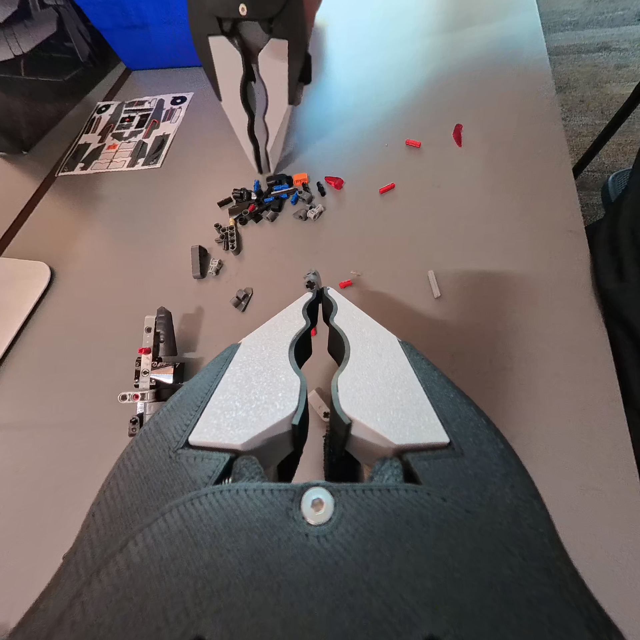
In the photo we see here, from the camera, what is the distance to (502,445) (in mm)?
63

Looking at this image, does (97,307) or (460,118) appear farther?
(460,118)

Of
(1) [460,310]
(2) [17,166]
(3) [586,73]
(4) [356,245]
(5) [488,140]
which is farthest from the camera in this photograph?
(3) [586,73]

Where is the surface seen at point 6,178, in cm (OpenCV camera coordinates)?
(-43.6, -19.7, 37.3)

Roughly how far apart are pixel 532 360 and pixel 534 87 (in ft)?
0.973

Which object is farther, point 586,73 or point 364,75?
point 586,73

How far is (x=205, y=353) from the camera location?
0.221 metres

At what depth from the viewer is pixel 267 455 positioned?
0.225 ft

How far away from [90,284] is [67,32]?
1.377ft

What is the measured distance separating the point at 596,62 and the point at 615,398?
2.293 meters

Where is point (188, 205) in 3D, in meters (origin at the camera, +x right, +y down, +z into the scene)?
(-0.143, -0.125, 0.293)

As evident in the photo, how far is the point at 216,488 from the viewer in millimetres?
52

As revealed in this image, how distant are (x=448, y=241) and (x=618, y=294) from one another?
0.114 meters

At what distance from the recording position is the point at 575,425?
163 millimetres

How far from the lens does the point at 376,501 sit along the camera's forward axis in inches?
1.96

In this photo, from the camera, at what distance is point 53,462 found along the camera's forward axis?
0.672 feet

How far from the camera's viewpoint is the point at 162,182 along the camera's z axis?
1.033 feet
